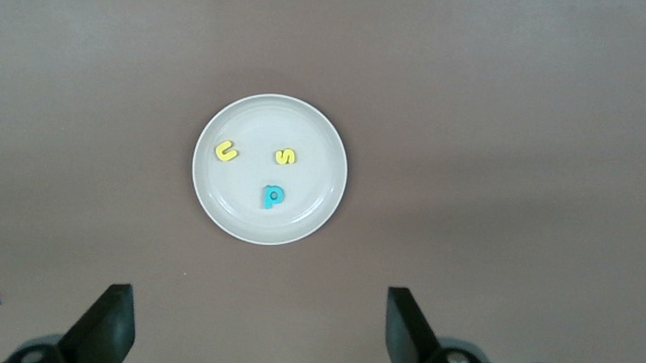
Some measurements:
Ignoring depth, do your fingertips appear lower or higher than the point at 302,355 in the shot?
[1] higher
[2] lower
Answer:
[1] higher
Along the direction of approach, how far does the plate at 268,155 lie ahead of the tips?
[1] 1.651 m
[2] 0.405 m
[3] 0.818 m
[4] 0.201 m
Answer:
[2] 0.405 m
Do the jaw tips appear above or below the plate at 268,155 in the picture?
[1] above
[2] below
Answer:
[2] below
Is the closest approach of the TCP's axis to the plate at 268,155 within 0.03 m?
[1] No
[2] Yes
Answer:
[2] Yes
